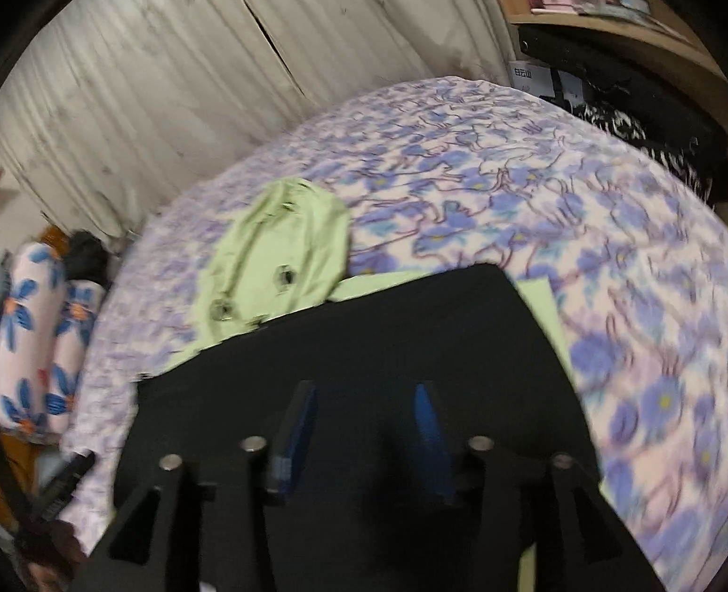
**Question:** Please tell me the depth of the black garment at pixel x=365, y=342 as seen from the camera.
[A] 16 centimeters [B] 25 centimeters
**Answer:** B

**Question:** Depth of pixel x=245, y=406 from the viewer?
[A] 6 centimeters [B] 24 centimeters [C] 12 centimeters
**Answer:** B

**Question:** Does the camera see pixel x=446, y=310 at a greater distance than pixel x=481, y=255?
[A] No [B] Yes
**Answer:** A

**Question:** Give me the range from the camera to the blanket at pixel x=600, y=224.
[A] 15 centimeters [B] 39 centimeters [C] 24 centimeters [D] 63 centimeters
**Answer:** C

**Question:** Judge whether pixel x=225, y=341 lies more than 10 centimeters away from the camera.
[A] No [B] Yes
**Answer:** B

